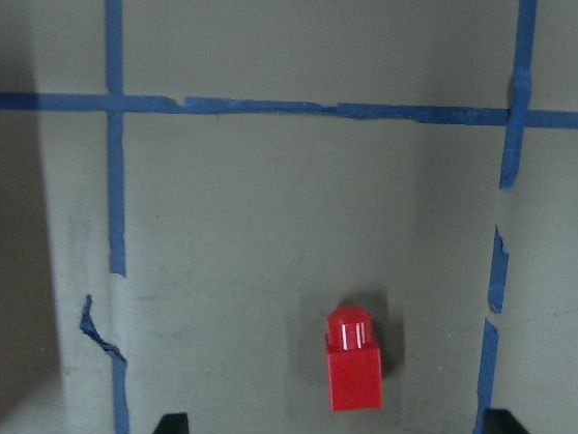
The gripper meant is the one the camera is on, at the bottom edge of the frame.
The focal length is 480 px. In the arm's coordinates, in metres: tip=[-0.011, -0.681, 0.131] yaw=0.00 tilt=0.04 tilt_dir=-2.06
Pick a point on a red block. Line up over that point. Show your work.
Red block: pixel (353, 352)
Where the gripper would land: (320, 306)
Gap right in the image ≈ 0.018 m
Gap up in the image ≈ -0.019 m
Image right, in the arm's axes = (cos(yaw), sin(yaw)) = (cos(0.00), sin(0.00)) = (1.000, 0.000)
Image up, in the arm's axes = (-sin(yaw), cos(yaw)) = (0.000, 1.000)
Move = gap right × image right + gap up × image up = 0.018 × (1.000, 0.000) + (-0.019) × (0.000, 1.000) = (0.018, -0.019) m
New position = tip + move = (-0.011, -0.681) + (0.018, -0.019) = (0.007, -0.700) m
Distance to move = √(0.018² + (-0.019)²) = 0.026 m
Lined up to begin with (within 0.02 m)? 0.026 ≥ 0.02, so no
